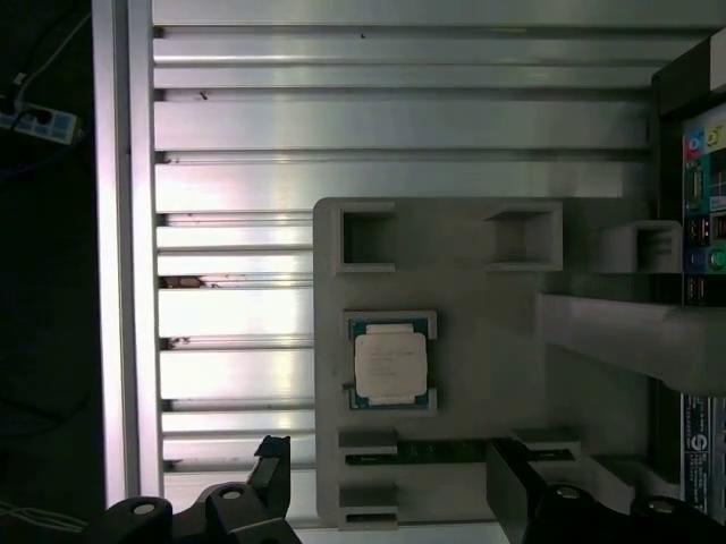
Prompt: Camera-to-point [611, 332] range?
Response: 20.4 centimetres

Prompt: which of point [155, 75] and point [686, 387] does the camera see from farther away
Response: Point [155, 75]

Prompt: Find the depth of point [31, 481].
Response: 110.8 centimetres

